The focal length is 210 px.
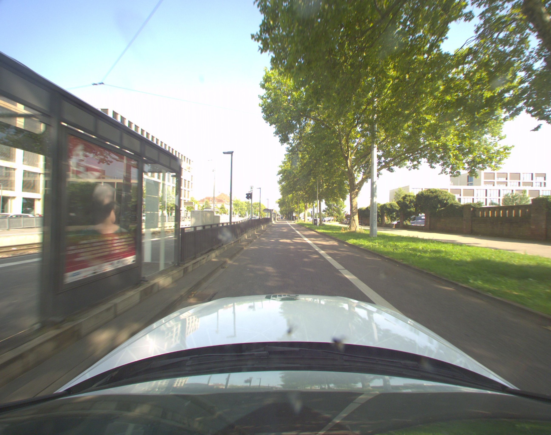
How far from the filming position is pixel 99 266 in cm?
471

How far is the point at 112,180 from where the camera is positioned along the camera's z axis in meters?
43.3

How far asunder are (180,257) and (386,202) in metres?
32.4

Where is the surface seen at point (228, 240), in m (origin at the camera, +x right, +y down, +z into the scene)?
(-2.53, 1.21, 10.22)

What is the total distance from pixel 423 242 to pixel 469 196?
295 feet

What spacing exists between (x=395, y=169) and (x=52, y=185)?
146ft

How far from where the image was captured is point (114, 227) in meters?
16.4

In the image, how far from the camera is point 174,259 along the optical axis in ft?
16.4

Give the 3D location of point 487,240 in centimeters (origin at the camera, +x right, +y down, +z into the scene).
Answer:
(1270, 146, 1258)

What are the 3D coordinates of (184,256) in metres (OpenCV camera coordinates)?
(-2.42, 1.02, 5.29)

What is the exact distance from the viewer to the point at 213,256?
23.2 ft

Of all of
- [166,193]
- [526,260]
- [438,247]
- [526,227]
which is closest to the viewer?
[166,193]

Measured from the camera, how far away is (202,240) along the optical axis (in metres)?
6.49

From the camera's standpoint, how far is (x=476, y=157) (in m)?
16.6

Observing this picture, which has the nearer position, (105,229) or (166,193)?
(166,193)

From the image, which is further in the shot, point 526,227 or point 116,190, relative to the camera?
point 116,190

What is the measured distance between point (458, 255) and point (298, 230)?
16.9m

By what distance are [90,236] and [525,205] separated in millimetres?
29309

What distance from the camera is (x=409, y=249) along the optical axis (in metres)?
8.61

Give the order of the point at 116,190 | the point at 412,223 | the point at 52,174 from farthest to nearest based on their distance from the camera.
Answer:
1. the point at 116,190
2. the point at 52,174
3. the point at 412,223

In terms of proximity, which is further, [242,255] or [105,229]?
[105,229]

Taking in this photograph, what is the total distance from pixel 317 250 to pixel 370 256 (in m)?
2.33

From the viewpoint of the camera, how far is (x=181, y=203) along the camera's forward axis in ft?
16.5
